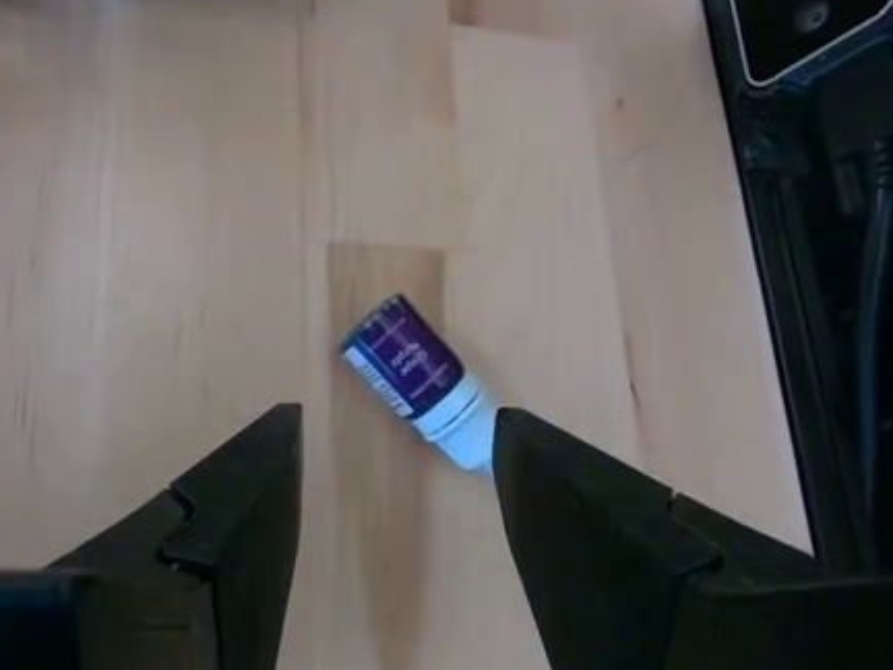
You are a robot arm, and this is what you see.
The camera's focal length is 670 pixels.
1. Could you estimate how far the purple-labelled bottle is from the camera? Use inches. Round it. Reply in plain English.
Close to 6 inches.
